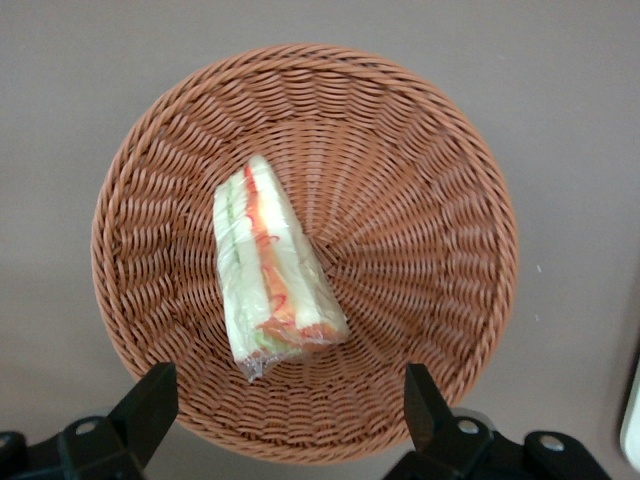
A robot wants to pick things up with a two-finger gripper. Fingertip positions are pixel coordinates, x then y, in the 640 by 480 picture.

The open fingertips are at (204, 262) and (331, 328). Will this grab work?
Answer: No

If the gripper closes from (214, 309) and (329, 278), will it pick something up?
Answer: Yes

